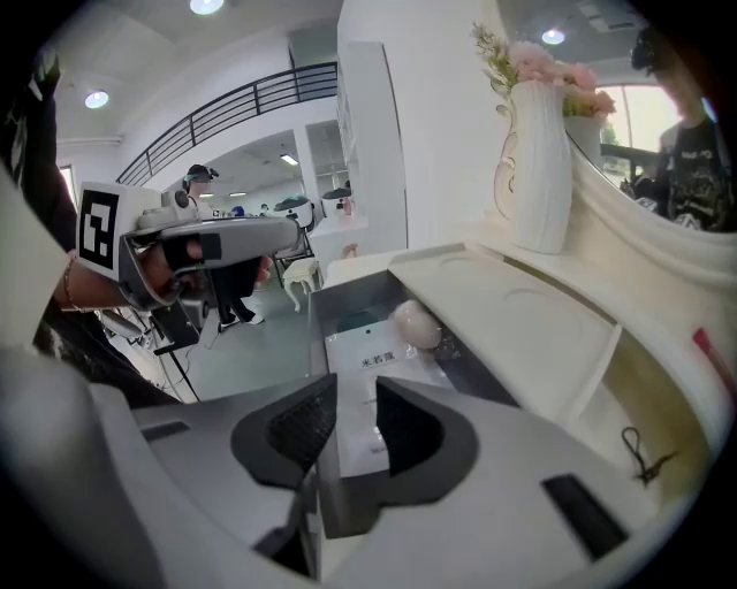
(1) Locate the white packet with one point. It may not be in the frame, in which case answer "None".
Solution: (366, 351)
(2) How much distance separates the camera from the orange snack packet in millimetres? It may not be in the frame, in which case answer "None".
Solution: None
